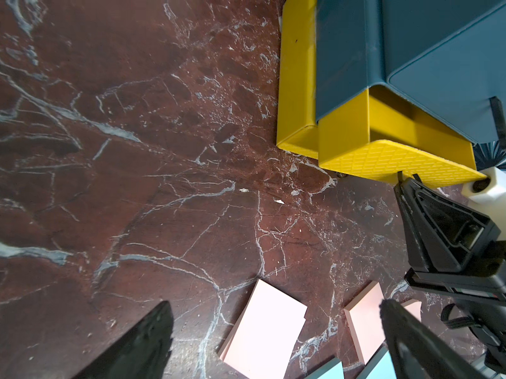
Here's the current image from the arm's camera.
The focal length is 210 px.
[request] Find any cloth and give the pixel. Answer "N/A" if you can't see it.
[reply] N/A
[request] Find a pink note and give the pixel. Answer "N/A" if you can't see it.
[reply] 263,331
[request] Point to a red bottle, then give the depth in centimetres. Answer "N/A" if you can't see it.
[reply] N/A
